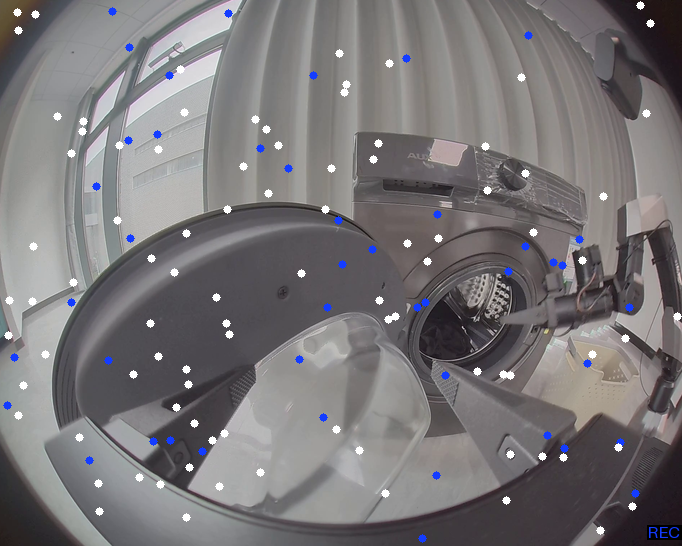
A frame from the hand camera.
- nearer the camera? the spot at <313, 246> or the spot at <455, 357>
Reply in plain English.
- the spot at <313, 246>
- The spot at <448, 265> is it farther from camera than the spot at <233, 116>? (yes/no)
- no
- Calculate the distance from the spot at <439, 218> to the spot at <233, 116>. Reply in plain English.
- Just about 91.9 centimeters.
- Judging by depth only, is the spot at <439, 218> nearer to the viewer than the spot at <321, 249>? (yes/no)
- no
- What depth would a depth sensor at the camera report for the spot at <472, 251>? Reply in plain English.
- About 30.4 centimeters.
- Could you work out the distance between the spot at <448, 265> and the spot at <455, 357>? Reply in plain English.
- ~31.8 centimeters
